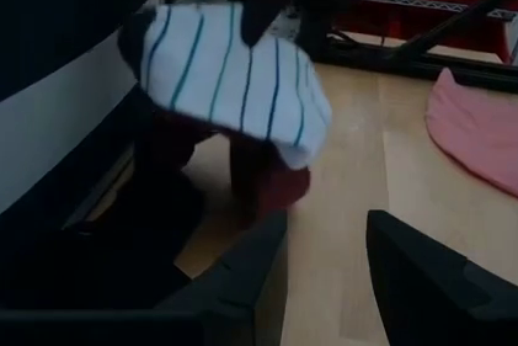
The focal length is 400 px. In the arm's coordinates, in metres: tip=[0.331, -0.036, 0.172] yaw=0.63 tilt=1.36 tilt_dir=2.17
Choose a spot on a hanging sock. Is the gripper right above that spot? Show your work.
Hanging sock: pixel (230, 83)
Going straight down, the gripper lands: below the picture
Offset right in the picture: about -0.045 m
Offset up in the picture: about 0.134 m
Picture right, in the arm's axes = (cos(yaw), sin(yaw)) = (cos(0.63), sin(0.63)) = (0.808, 0.589)
Picture up, in the arm's axes = (-sin(yaw), cos(yaw)) = (-0.589, 0.808)
Move = offset right * picture right + offset up * picture up = -0.045 * (0.808, 0.589) + 0.134 * (-0.589, 0.808) = (-0.115, 0.082) m
Target = tip + move = (0.331, -0.036) + (-0.115, 0.082) = (0.216, 0.046) m
Distance to move = sqrt((-0.115)^2 + 0.082^2) = 0.141 m
Lined up (within 0.02 m)? 0.141 >= 0.02, so no
